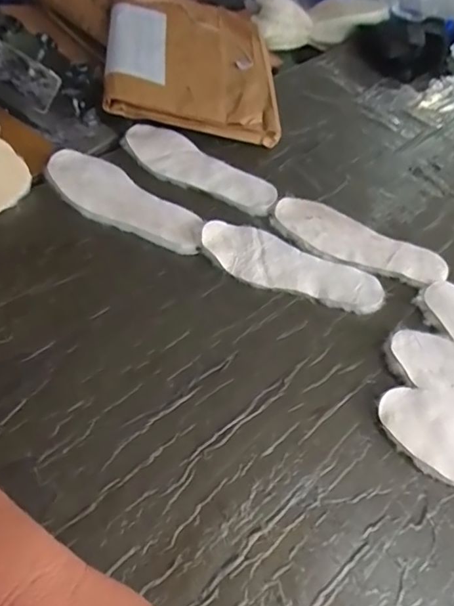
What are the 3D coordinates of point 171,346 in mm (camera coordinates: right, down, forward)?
(-69, 55, 617)

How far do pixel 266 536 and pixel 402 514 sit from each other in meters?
0.152

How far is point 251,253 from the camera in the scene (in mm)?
697

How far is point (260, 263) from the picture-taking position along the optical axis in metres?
0.690

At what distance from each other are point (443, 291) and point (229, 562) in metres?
0.454

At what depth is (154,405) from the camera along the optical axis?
0.570m

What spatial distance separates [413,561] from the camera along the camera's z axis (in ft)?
1.666

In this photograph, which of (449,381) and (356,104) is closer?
(449,381)

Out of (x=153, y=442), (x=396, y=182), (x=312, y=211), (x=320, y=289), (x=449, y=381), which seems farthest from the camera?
(x=396, y=182)

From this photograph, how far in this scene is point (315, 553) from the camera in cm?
50.0

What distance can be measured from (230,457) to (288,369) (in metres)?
0.134

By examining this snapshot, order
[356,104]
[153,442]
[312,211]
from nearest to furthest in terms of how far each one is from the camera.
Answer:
[153,442] < [312,211] < [356,104]

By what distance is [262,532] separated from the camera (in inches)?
19.91

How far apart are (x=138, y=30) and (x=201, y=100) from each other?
0.193m

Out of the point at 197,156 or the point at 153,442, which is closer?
the point at 153,442

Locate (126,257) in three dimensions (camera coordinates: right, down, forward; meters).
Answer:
(-0.137, -0.062, 0.677)

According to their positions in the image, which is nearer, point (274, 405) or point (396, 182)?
point (274, 405)

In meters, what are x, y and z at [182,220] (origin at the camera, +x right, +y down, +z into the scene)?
(-0.063, -0.118, 0.709)

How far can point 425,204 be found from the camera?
81.6 cm

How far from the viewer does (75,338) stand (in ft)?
1.978

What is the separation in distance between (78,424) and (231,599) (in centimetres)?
23.6

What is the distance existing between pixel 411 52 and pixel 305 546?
932 millimetres

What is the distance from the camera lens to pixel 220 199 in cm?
75.1
